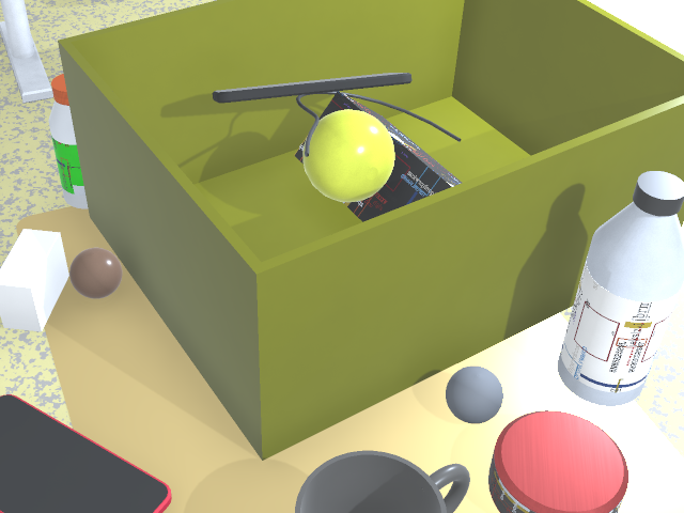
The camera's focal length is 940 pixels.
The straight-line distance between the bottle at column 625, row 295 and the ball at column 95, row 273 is 385 mm.
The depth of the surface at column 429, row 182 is 719 mm.
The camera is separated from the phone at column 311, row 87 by 717 mm.
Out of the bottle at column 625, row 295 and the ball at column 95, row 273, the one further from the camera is the ball.
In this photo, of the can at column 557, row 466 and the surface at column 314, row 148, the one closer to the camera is the can at column 557, row 466.
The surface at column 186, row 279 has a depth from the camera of 633 mm.
